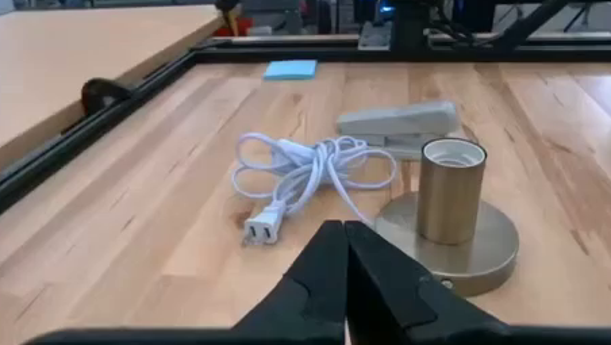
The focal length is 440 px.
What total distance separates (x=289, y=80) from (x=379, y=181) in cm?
28.9

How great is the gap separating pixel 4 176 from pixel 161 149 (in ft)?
0.483

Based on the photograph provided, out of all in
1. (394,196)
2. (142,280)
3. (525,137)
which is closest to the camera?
(142,280)

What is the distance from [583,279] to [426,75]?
15.68 inches

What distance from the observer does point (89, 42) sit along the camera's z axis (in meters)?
0.836

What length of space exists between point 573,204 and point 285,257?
0.747 ft

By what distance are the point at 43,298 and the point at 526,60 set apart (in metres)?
0.660

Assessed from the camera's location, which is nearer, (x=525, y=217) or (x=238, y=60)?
(x=525, y=217)

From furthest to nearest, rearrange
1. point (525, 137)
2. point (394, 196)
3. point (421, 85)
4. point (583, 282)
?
1. point (421, 85)
2. point (525, 137)
3. point (394, 196)
4. point (583, 282)

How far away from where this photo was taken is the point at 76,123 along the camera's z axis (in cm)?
56.3

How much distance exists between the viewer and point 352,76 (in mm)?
625

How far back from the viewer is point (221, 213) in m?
0.360

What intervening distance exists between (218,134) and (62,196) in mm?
166

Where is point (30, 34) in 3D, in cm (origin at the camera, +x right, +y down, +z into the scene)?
(-59.3, -29.7, 93.5)

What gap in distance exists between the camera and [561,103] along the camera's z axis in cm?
50.5

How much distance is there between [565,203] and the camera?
0.341m

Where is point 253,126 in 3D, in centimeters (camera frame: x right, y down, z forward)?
(-5.9, -5.2, 49.9)

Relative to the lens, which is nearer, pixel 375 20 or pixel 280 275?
pixel 280 275

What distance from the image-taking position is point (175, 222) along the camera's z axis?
1.160 feet

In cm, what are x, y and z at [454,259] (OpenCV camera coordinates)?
(9.5, 5.5, 27.7)

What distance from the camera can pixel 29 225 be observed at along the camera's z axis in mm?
369

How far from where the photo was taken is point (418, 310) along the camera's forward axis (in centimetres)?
6.3

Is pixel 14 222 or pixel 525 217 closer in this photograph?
pixel 525 217
